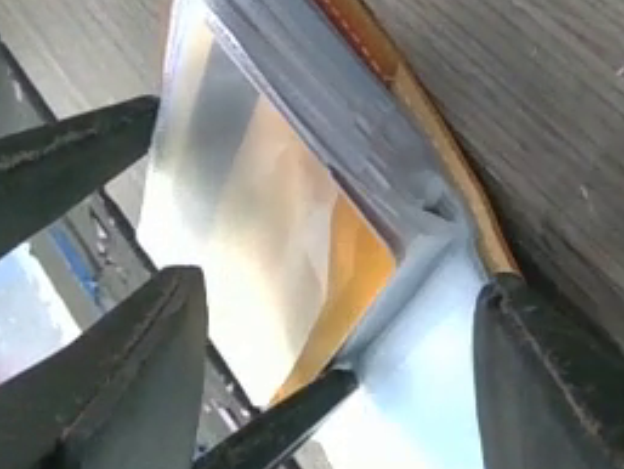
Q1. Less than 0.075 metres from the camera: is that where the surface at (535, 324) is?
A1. no

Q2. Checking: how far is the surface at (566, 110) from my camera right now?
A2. 0.139 metres

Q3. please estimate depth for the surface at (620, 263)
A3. 0.142 metres

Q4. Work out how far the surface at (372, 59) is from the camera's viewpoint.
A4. 0.170 metres

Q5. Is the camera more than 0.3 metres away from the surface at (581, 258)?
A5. no

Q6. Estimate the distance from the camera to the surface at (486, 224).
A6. 0.160 metres

